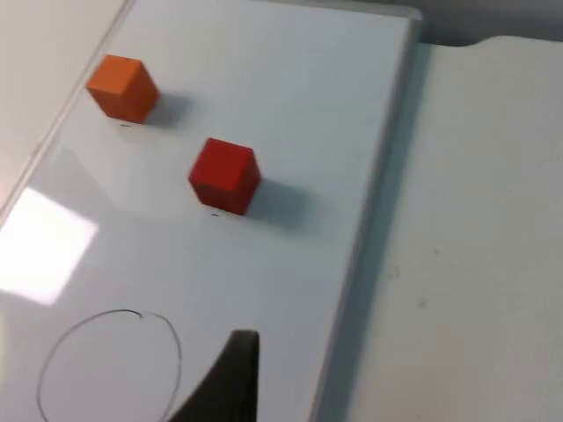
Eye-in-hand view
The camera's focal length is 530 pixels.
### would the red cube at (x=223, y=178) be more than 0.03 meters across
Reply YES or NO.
YES

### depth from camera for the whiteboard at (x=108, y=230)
0.556 meters

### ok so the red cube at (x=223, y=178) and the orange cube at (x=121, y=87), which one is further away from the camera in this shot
the orange cube

